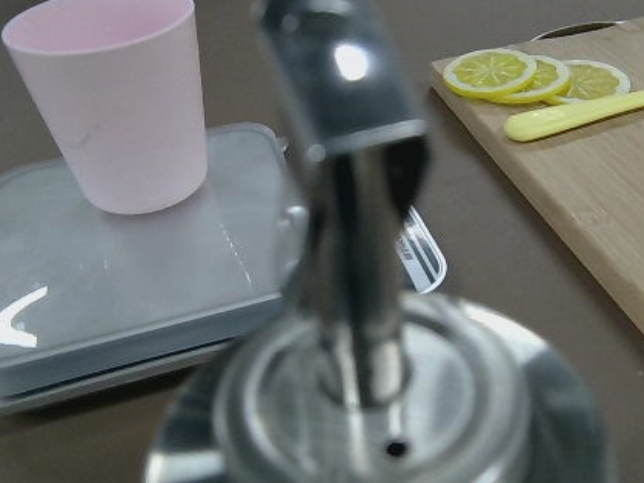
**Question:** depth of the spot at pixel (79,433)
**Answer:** 28.9 cm

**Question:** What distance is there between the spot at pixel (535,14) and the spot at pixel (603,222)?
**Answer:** 28.2 cm

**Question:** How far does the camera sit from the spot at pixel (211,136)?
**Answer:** 38.1 cm

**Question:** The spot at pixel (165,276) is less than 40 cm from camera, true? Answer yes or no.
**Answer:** Yes

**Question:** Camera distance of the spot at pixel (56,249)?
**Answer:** 31.9 cm

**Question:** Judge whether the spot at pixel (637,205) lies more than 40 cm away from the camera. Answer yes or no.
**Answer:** No

